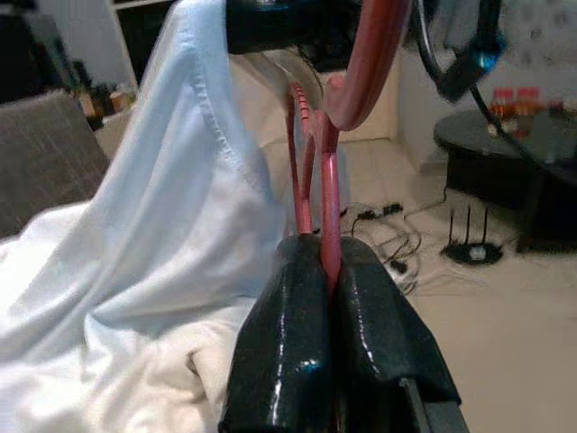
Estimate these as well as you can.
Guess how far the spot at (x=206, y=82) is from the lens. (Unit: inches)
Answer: 7.9
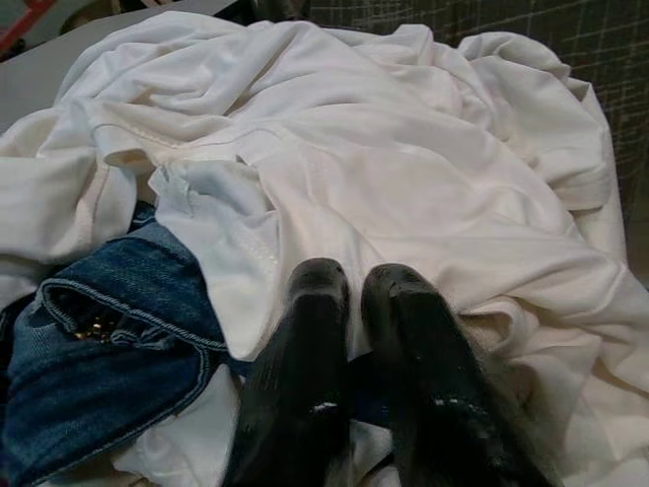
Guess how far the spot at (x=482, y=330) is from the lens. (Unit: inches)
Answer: 4.3
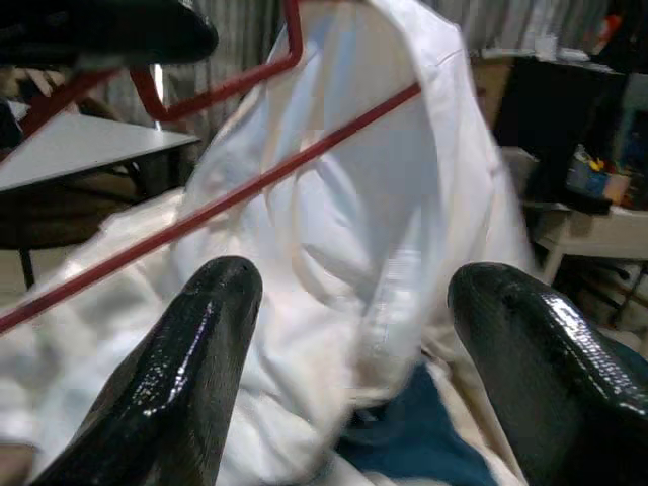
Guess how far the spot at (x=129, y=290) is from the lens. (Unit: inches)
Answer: 11.9
